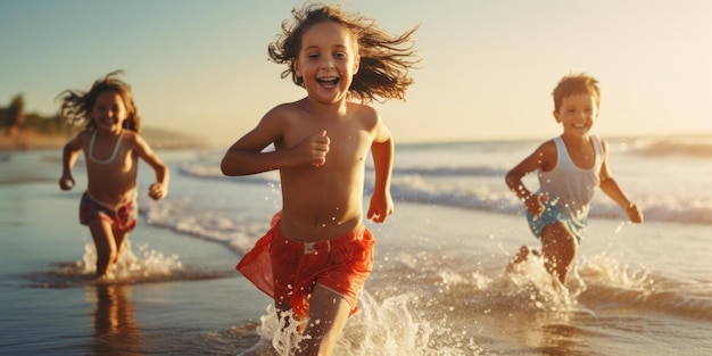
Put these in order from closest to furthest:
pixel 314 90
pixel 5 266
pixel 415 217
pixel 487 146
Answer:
pixel 314 90 < pixel 5 266 < pixel 415 217 < pixel 487 146

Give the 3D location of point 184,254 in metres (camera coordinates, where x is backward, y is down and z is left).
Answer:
(-8.21, 0.77, 1.72)

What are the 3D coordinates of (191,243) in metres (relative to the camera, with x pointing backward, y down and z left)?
(-8.92, 0.72, 1.80)

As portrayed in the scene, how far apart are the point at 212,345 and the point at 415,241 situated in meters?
3.96

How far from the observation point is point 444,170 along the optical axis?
2322 cm

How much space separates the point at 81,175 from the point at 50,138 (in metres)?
53.8

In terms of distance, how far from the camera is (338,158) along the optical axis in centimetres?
370

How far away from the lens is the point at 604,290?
5.95 meters

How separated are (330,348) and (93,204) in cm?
427

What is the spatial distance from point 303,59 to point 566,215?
3.05m

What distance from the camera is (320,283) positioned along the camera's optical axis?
11.8ft

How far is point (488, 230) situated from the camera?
9367 millimetres

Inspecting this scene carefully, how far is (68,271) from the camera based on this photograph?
715cm

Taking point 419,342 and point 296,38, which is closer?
point 296,38

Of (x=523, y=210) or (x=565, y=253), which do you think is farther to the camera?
(x=523, y=210)

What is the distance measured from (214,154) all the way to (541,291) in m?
42.5

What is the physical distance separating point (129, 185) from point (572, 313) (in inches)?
157

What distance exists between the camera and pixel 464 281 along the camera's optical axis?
254 inches

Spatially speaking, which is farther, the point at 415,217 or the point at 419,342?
the point at 415,217

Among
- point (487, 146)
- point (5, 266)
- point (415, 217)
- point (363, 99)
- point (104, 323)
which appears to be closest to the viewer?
point (363, 99)

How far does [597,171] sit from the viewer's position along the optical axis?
6164mm

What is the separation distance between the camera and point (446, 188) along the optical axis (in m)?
15.4

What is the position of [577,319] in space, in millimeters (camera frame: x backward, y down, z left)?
(-5234, 905, -1420)
